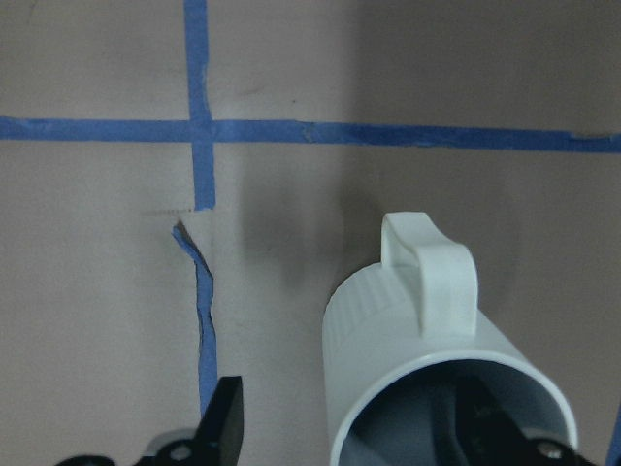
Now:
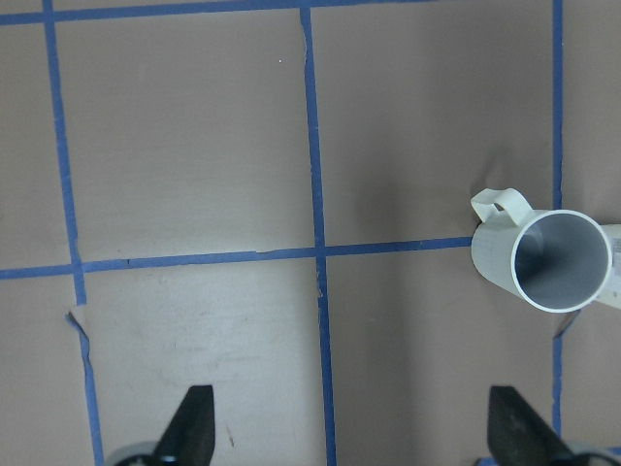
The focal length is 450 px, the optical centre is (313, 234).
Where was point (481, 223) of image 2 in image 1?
out of view
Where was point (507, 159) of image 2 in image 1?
out of view
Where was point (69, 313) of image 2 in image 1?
[178, 224]
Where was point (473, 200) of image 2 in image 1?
out of view
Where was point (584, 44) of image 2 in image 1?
out of view
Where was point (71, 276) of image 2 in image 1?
[187, 146]
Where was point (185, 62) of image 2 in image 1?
out of view
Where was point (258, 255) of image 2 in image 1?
[571, 142]
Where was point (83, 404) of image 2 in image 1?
[192, 391]
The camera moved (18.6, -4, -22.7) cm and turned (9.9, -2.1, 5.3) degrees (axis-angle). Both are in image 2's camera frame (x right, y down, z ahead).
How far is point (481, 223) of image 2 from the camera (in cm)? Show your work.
In image 1: out of view, so can't triangulate
Depth ≈ 44.3 cm
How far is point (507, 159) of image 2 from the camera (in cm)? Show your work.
In image 1: out of view, so can't triangulate
Depth ≈ 44.5 cm
